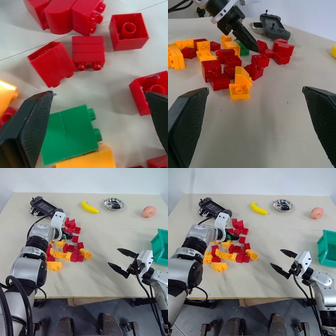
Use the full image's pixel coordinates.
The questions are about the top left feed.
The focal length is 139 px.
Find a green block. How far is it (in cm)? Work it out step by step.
Location: (70, 134)
Edges: (60, 111), (73, 156)
Size in the image = sqrt((73 - 60)^2 + (156 - 111)^2) = 47 px
True size: about 3.4 cm
Depth = focal length * true size / size in the image = 139 * 3.4 / 47 = 10.1 cm
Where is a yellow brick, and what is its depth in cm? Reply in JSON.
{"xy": [85, 161], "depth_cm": 9.8}
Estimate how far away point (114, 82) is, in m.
0.141
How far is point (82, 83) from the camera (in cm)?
14.0
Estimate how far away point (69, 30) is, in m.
0.155
